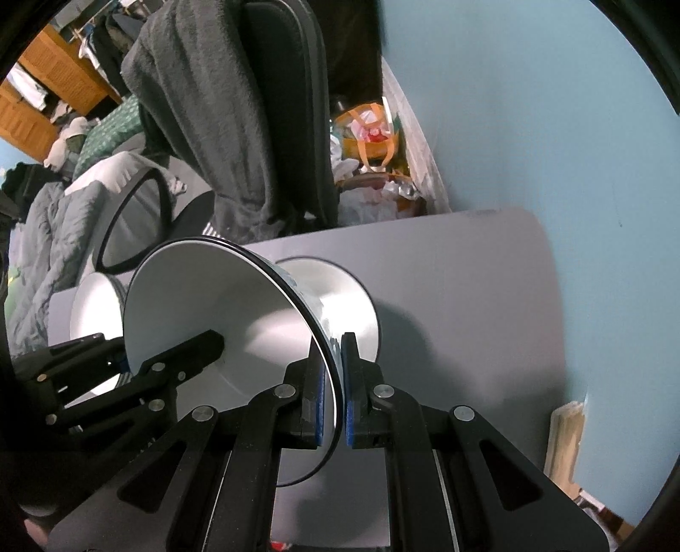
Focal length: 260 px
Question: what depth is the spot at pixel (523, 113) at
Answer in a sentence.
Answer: From where the picture was taken, the spot at pixel (523, 113) is about 18.6 cm away.

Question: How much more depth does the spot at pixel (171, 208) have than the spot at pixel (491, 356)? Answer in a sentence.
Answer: Subtracting the depth of the spot at pixel (491, 356) from that of the spot at pixel (171, 208) gives 35.3 cm.

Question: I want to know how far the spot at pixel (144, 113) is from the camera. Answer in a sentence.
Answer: The image puts the spot at pixel (144, 113) at a depth of 31.3 cm.

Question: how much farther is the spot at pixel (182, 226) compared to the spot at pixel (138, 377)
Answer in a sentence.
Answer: Depth-wise, the spot at pixel (182, 226) exceeds the spot at pixel (138, 377) by 46.9 cm.

